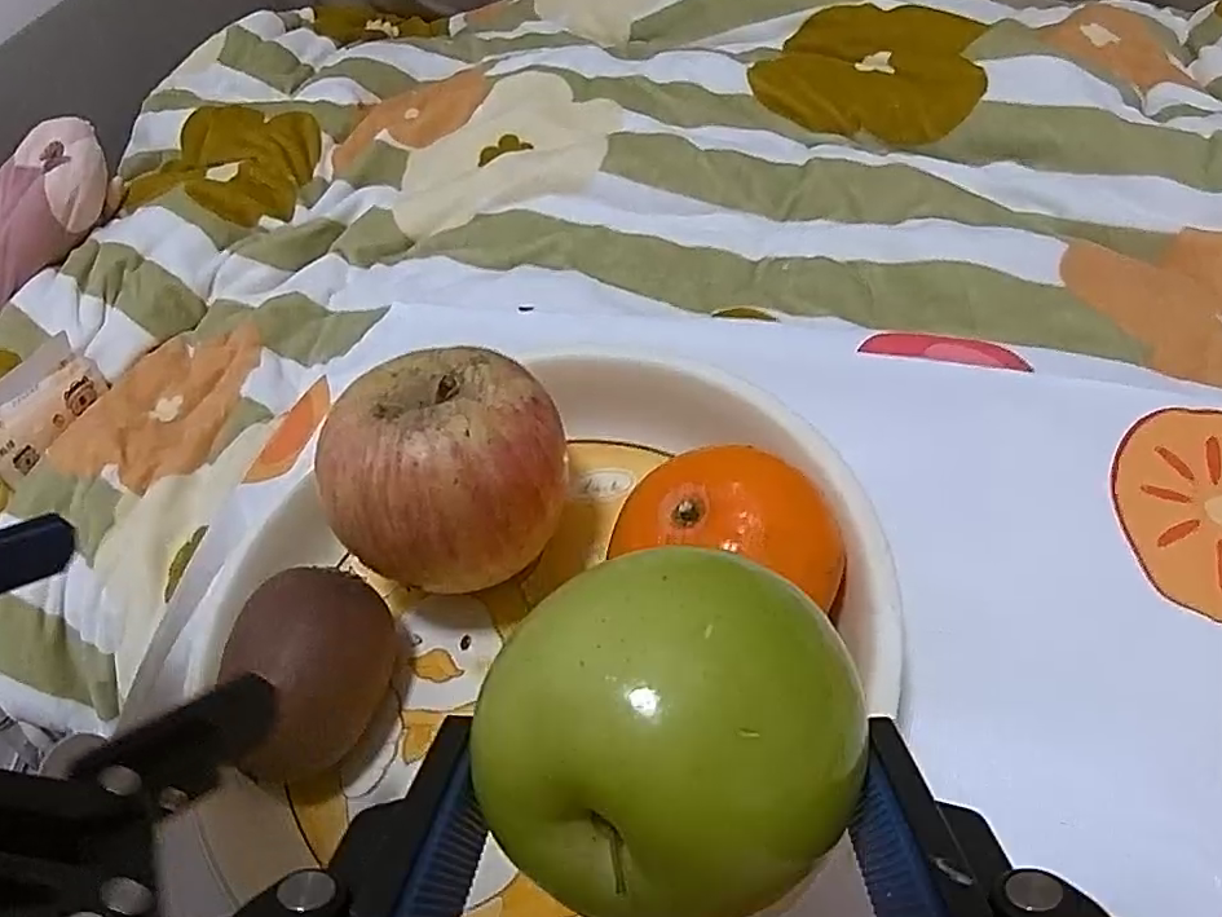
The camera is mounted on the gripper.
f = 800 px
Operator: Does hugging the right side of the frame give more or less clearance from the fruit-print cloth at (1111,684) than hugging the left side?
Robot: less
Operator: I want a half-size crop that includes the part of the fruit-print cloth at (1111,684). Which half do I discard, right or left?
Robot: left
